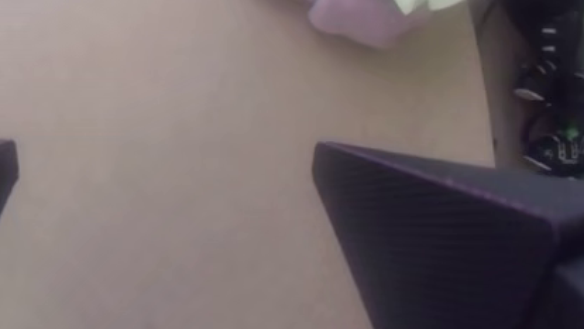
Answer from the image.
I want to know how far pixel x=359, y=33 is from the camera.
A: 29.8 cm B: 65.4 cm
A

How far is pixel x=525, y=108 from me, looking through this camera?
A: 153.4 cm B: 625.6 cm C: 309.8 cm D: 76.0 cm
A

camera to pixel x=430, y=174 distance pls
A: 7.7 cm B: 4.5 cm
A

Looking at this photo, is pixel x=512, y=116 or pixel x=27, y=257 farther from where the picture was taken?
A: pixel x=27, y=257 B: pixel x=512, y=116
B

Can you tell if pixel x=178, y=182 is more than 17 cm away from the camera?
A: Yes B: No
A

